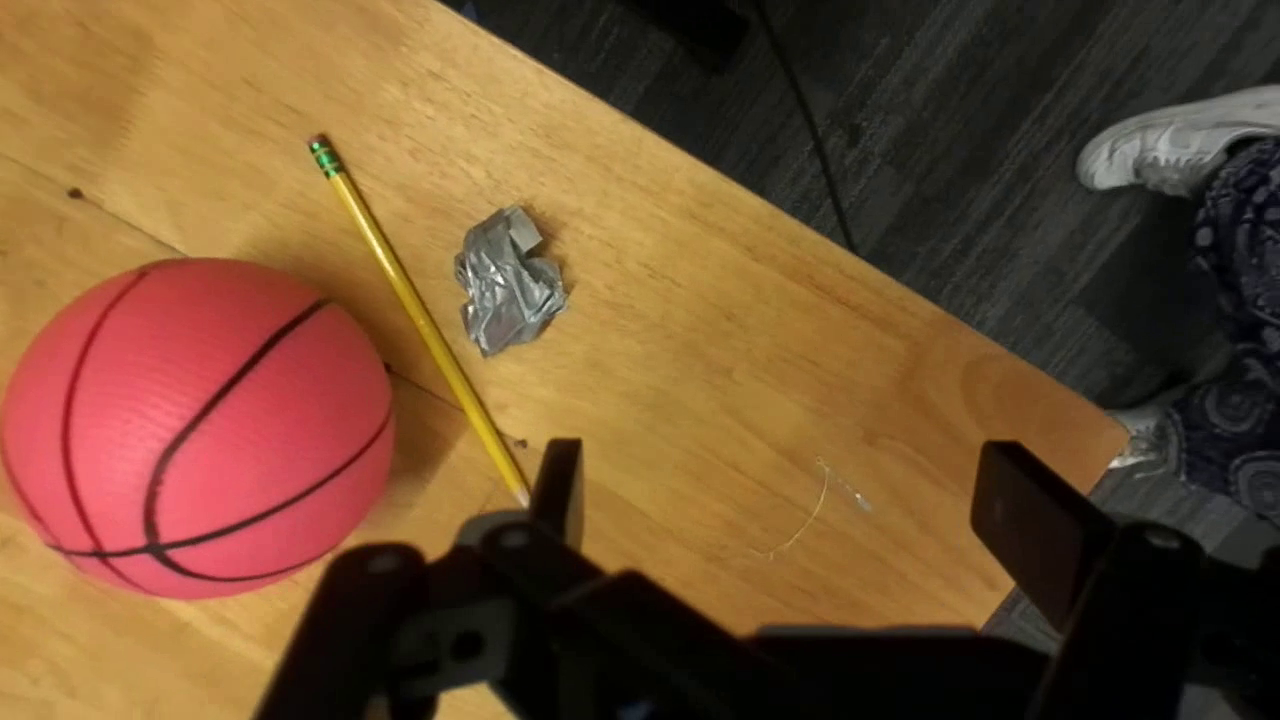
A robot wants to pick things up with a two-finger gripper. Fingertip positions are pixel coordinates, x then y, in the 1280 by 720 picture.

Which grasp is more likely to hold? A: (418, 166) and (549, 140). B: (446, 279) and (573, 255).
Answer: B

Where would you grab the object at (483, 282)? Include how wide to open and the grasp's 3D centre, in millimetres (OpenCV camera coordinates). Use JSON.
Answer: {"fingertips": [[460, 205], [555, 353]], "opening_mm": 72, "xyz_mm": [-56, -35, 307]}

